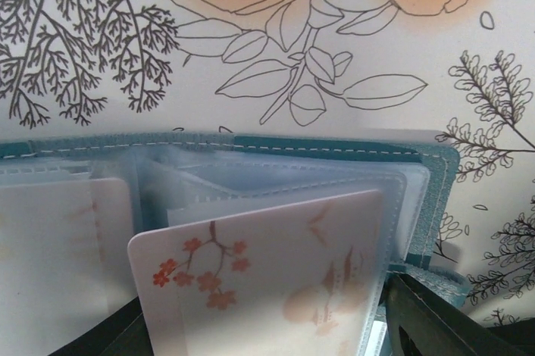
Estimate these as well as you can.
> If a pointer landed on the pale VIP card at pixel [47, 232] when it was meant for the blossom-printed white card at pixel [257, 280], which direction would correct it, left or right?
right
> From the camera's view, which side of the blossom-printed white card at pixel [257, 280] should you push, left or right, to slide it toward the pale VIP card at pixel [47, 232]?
right
